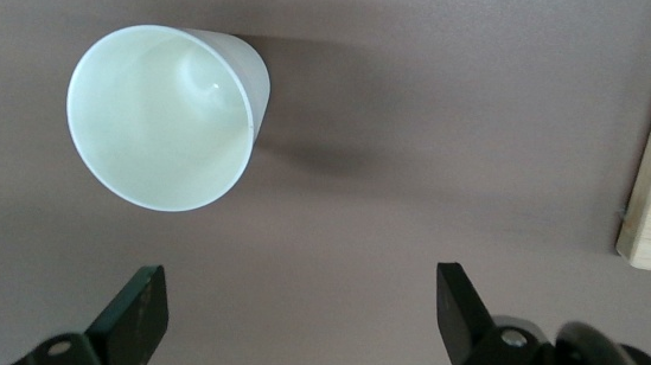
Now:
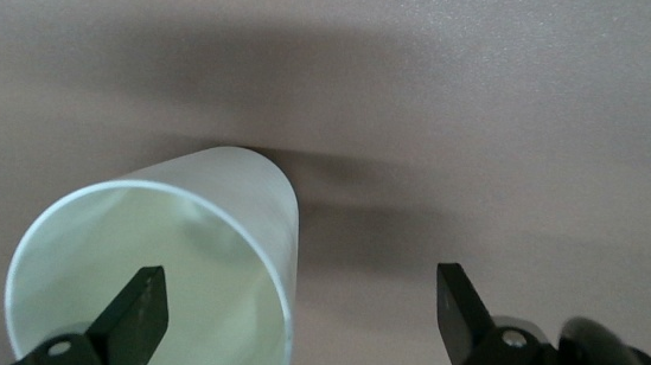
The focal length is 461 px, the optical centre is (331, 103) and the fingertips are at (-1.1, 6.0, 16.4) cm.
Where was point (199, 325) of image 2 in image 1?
[198, 156]
